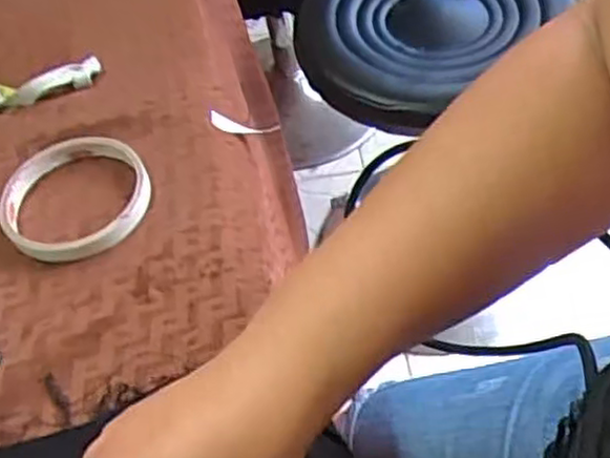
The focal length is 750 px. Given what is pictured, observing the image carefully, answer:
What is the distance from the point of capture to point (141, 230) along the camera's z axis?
0.427 meters

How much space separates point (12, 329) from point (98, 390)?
6.2 centimetres

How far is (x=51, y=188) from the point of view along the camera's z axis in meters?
0.463

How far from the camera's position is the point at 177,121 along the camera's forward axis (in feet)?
1.559

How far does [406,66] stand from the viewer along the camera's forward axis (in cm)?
80.0

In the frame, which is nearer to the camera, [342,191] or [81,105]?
[81,105]

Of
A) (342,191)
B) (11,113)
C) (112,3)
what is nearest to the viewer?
(11,113)

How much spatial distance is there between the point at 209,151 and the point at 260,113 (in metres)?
0.608

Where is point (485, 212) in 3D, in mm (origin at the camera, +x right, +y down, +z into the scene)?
(69, -6, 281)

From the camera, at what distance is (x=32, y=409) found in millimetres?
369

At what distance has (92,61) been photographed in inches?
20.45

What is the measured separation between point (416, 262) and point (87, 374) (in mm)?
193

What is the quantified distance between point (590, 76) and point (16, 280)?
314mm

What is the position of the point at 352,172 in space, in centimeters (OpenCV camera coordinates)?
(8.6, -10.3, 135.9)

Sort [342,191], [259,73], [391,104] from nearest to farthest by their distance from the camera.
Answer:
[391,104] → [259,73] → [342,191]

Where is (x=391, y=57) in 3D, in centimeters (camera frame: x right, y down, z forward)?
(9.4, -18.8, 81.3)

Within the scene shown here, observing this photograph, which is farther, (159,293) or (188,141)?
(188,141)

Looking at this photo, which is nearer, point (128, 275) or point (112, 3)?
point (128, 275)

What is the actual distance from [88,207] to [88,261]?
40 millimetres

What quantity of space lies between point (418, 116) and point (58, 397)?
0.502 meters

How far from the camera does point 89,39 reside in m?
0.573

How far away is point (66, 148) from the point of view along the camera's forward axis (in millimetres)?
464

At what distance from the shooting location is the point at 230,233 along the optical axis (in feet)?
1.362
